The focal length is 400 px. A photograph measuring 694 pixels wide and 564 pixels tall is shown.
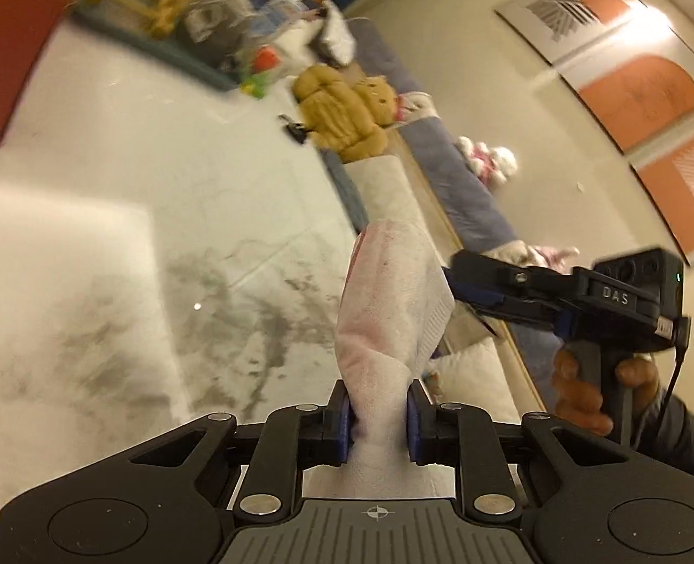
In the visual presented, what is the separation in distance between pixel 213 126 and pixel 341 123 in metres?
1.241

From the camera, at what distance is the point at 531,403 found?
3.807ft

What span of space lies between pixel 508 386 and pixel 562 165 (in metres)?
0.971

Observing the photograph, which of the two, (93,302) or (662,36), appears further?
(662,36)

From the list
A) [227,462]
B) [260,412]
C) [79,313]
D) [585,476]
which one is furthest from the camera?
[260,412]

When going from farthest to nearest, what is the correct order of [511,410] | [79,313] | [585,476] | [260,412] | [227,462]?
[511,410] → [260,412] → [79,313] → [227,462] → [585,476]

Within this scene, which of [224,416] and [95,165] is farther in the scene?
[95,165]

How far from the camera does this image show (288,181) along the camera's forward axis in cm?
41.5

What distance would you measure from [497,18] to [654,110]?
0.917 metres

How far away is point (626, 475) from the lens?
0.182 feet

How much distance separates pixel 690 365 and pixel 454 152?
131.3 cm

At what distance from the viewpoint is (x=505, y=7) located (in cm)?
159.7

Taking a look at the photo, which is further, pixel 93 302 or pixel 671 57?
pixel 671 57

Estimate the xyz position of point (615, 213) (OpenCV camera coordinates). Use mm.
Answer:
(1091, -290, 1345)

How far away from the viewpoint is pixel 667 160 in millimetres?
1208

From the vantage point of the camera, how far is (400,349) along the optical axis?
13.0 cm

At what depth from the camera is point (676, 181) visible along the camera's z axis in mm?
1188

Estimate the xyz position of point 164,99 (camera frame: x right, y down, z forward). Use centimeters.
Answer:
(-16.1, -15.8, 29.5)

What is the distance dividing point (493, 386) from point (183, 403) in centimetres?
113.4

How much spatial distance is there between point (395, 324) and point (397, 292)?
0.041 ft

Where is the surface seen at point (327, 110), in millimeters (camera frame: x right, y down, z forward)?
(-86, -678, 1480)

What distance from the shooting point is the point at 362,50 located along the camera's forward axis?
171.7 centimetres

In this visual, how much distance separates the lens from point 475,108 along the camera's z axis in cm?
167.5
